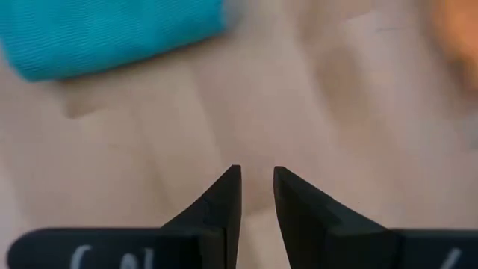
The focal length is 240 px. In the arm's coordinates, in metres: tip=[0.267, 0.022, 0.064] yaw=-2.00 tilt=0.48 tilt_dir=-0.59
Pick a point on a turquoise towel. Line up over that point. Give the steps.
Turquoise towel: pixel (70, 38)
Spot straight below the gripper: (245, 170)
Gap right in the picture ≈ -0.119 m
Gap up in the picture ≈ 0.086 m
Picture right, in the arm's axes = (cos(yaw), sin(yaw)) = (cos(-2.00), sin(-2.00)) = (-0.416, -0.909)
Picture up, in the arm's axes = (-sin(yaw), cos(yaw)) = (0.909, -0.416)
Move = gap right × picture right + gap up × picture up = -0.119 × (-0.416, -0.909) + 0.086 × (0.909, -0.416) = (0.128, 0.072) m
New position = tip + move = (0.267, 0.022) + (0.128, 0.072) = (0.395, 0.094) m
Length of the move = √(0.128² + 0.072²) = 0.147 m
Already lined up (within 0.02 m)? 0.147 ≥ 0.02, so no
